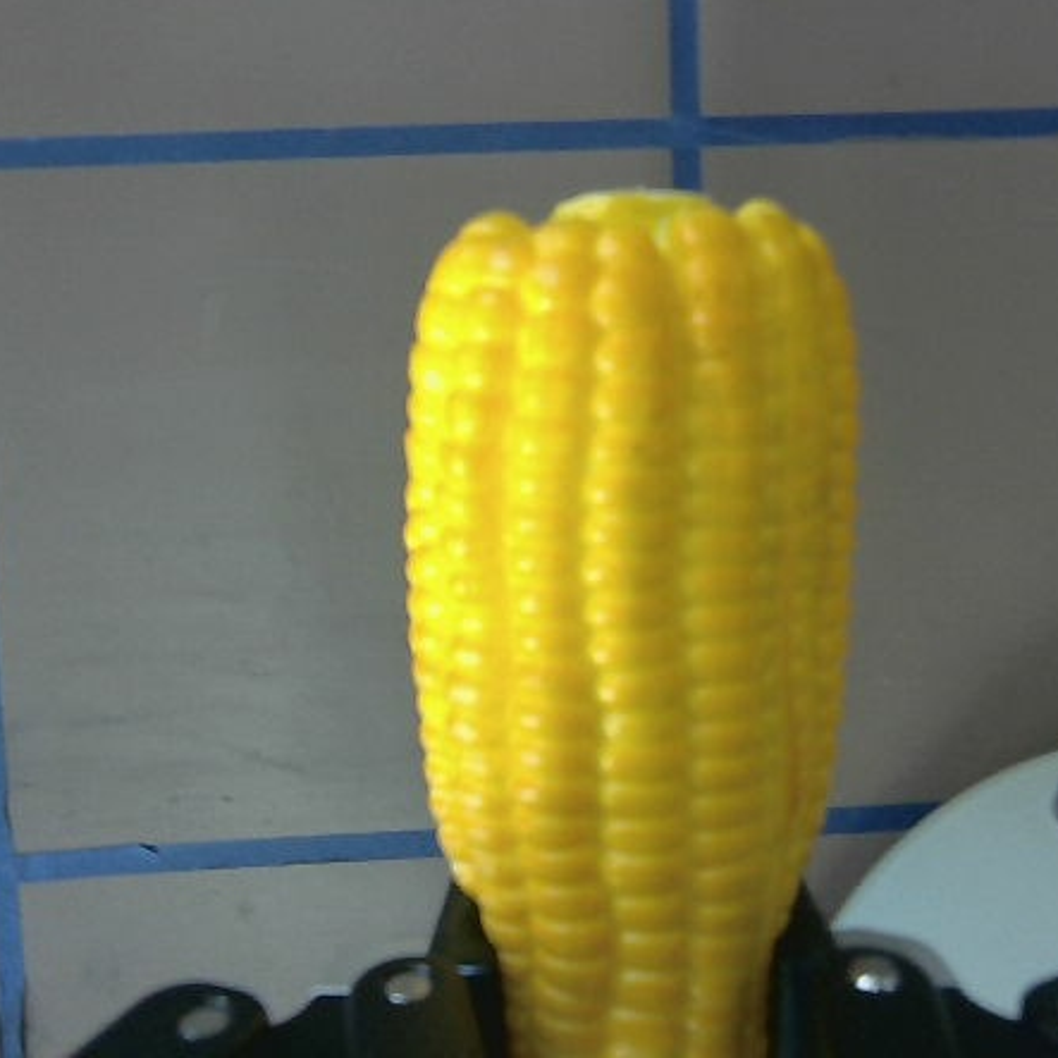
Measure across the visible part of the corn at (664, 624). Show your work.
True span ≈ 4.8 cm
Edge pixels: (411, 624), (846, 624)
Apparent span = 846 − 411 = 435 px
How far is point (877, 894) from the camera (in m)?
0.348
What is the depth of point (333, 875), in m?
0.381
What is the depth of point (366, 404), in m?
0.369
